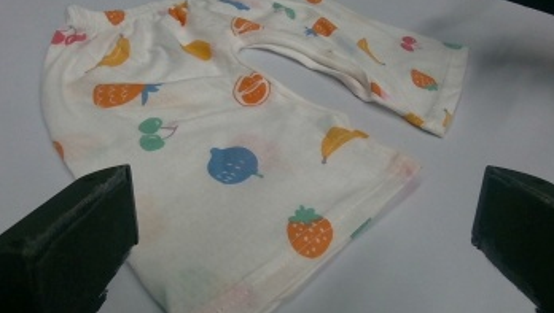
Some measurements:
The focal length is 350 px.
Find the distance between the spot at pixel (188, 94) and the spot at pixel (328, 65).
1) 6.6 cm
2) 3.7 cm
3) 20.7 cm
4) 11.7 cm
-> 4
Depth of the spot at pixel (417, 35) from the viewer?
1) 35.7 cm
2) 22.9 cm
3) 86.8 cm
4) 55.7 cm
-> 1
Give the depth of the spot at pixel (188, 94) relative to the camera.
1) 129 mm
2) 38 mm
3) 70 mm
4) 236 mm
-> 4
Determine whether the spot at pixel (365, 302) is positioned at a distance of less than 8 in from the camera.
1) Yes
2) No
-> 1
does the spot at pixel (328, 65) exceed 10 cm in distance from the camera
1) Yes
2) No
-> 1
